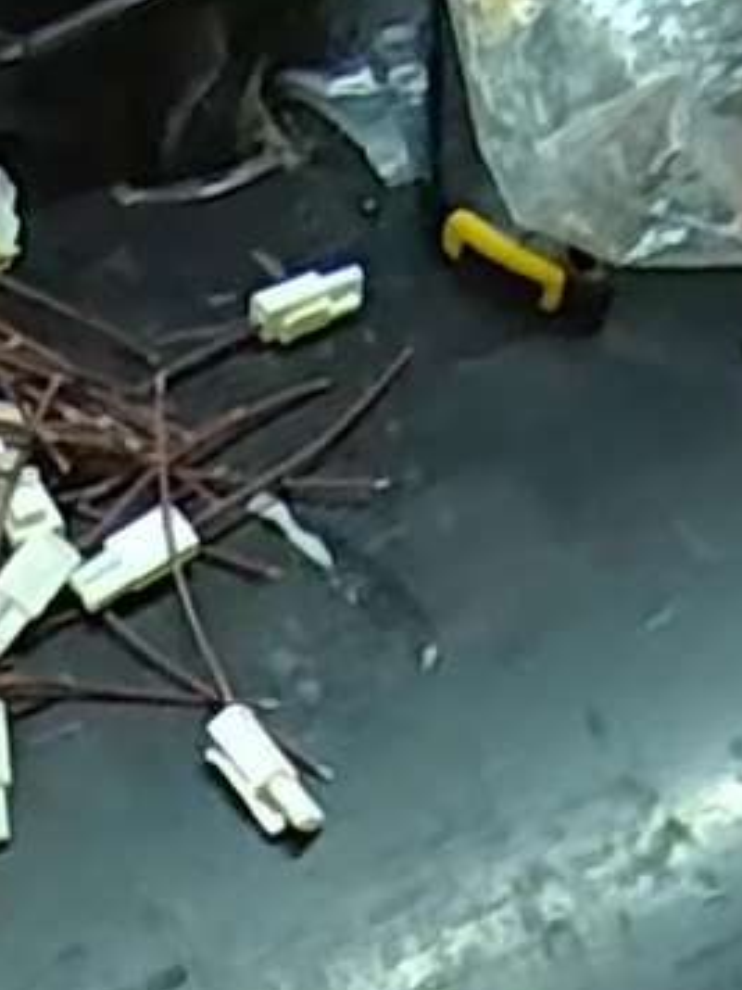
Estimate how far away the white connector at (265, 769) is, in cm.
35.2
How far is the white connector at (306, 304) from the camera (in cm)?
41.7
